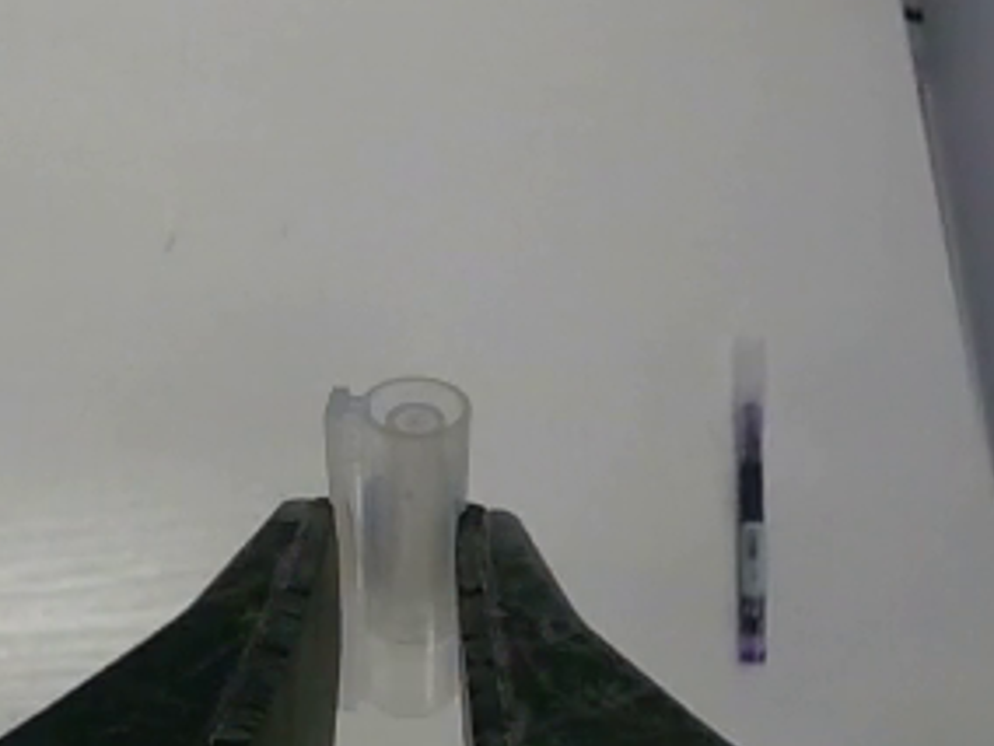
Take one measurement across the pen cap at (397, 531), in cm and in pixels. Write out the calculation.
Real span ≈ 3.9 cm
Opposite edges: (397, 380), (397, 712)
Span in the image = 712 - 380 = 332 px
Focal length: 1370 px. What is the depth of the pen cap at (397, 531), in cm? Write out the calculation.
Depth = focal length × real span / span in the image = 1370 × 3.9 / 332 = 16.1 cm
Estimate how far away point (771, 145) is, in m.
0.656
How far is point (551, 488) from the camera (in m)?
0.522
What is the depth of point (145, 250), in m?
0.439
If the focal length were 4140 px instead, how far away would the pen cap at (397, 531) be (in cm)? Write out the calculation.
Depth = focal length × real span / span in the image = 4140 × 3.9 / 332 = 48.6 cm
